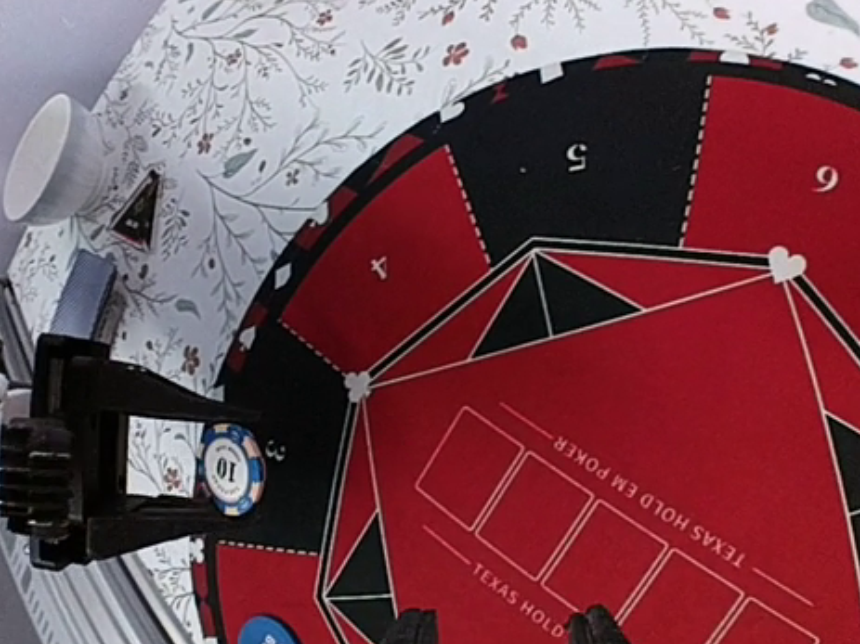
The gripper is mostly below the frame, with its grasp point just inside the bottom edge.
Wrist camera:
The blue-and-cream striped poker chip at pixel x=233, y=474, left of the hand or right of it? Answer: Left
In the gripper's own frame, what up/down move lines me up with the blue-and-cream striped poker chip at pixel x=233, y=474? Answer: 81 millimeters down
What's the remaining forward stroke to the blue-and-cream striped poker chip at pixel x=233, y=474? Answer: Around 132 millimeters
